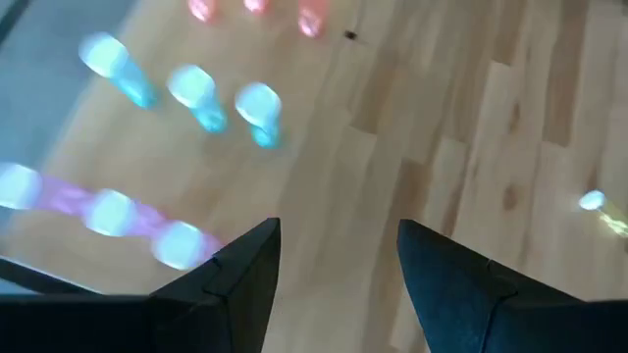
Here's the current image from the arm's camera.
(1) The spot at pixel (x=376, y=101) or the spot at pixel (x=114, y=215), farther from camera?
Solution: The spot at pixel (x=376, y=101), I'd say.
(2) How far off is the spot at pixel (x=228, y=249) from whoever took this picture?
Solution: 7.7 centimeters.
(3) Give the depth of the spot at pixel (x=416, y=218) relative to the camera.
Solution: Somewhere near 40.9 centimeters.
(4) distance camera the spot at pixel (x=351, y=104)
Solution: That's 44.3 centimeters.
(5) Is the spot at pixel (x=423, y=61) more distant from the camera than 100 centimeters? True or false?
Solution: False.
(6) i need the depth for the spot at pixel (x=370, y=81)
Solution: Estimated at 45.2 centimeters.
